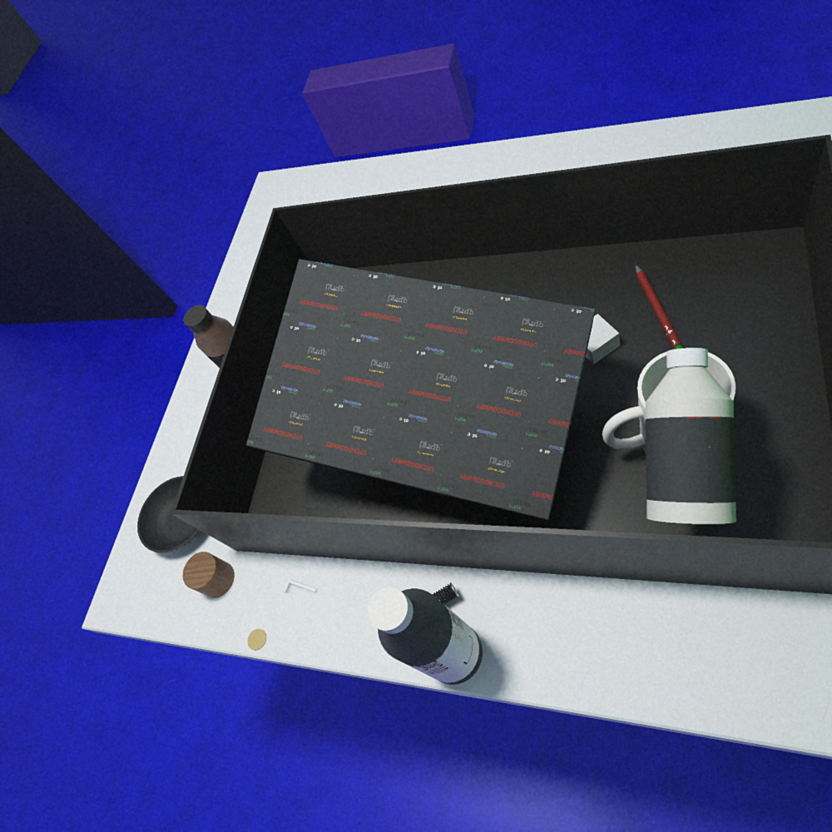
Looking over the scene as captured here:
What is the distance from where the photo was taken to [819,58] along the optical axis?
5.294ft

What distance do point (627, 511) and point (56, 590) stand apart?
1.437m

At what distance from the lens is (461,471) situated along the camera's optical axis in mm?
595

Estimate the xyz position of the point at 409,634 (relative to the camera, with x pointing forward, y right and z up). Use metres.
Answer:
(0.484, -0.005, -0.159)

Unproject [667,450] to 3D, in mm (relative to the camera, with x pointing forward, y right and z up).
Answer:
(498, 189, -26)

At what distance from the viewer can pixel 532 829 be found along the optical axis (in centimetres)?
104.8

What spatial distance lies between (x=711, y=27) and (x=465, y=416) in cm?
173.8

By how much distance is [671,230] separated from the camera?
0.751 meters

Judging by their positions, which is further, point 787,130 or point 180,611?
point 787,130

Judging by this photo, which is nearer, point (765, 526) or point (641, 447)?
point (765, 526)

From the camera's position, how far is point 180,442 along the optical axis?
85.1cm

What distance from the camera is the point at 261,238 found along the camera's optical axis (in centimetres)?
99.3

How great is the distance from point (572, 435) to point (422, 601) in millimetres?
268

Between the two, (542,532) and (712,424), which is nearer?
(712,424)

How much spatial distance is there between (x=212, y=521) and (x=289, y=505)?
0.116 metres

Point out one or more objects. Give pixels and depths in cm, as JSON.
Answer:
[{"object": "pen", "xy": [658, 309], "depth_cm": 71.3}, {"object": "cylinder", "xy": [208, 574], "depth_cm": 69.8}]

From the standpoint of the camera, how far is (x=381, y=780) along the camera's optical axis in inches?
45.29

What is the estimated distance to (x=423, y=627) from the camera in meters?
0.490
